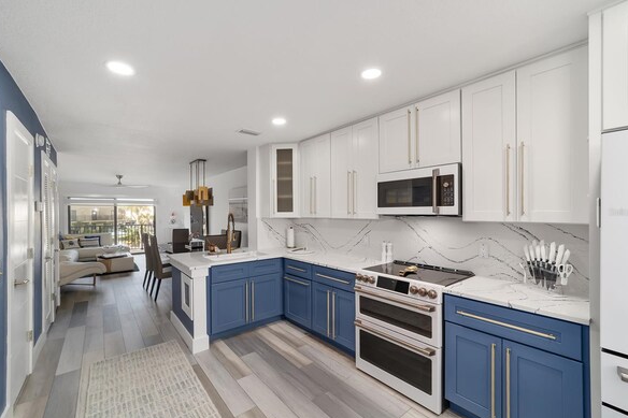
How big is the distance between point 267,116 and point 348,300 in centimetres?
204

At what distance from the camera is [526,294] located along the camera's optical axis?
1897 millimetres

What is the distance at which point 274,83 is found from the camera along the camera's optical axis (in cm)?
218

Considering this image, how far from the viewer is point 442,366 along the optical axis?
208 cm

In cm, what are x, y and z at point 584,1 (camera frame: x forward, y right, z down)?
(144, 132, -101)

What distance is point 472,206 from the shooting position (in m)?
2.23

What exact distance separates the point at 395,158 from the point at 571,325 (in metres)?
1.73

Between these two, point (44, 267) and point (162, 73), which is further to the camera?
point (44, 267)

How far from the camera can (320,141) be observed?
3591 mm

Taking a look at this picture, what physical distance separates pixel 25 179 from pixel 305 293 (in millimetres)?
2887

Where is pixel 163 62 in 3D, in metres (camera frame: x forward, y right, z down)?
(1.83, -0.99, -0.97)

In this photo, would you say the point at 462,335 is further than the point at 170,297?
No

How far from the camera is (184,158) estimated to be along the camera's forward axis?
16.6 ft

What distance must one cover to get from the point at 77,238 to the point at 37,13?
8.89 metres

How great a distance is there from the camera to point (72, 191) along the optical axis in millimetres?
8774

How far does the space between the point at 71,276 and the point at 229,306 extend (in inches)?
153

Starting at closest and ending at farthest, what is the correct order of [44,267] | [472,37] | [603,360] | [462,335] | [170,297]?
[603,360] → [472,37] → [462,335] → [44,267] → [170,297]

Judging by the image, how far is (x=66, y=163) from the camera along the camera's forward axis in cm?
541

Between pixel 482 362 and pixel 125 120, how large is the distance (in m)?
3.83

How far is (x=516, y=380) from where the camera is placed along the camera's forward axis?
5.72ft

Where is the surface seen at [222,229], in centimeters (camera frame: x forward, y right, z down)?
(740, -247, 55)

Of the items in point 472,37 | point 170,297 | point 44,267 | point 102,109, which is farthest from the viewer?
point 170,297

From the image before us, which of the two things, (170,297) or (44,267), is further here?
(170,297)
